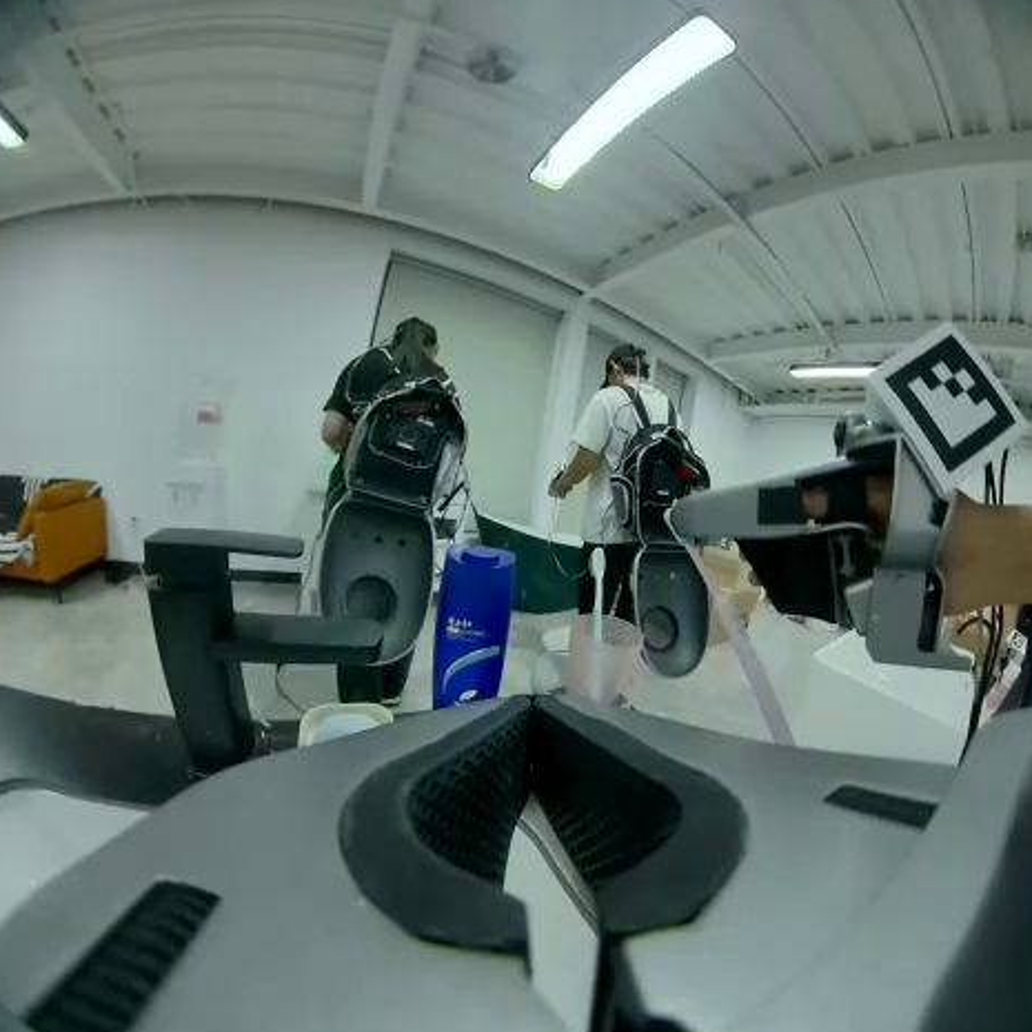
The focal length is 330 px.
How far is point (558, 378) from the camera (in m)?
2.845
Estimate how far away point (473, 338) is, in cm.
252.7
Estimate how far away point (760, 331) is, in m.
2.725
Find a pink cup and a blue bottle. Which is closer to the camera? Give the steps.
Pink cup: at (600, 658), depth ≈ 31.7 cm
Blue bottle: at (471, 624), depth ≈ 23.5 cm
Compare the depths: 23.5 < 31.7
Answer: blue bottle
